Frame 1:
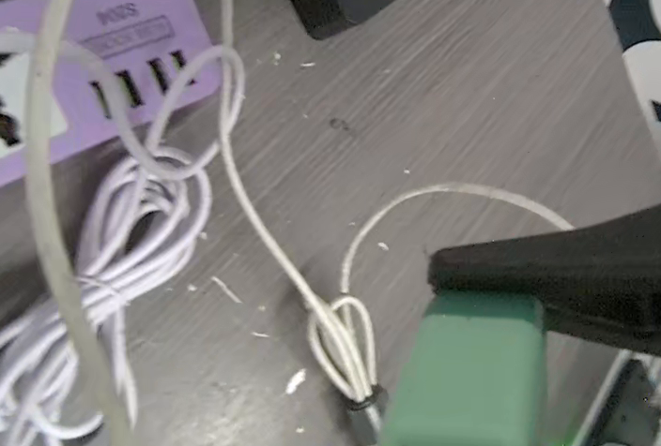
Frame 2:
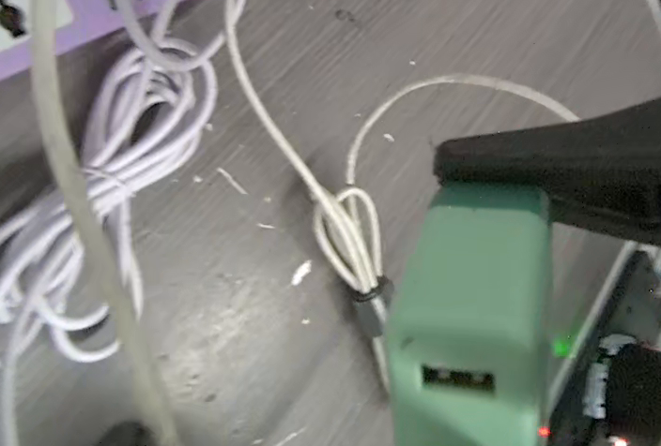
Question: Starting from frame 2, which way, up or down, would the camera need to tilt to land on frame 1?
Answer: Up

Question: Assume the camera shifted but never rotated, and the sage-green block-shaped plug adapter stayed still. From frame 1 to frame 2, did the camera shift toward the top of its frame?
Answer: No

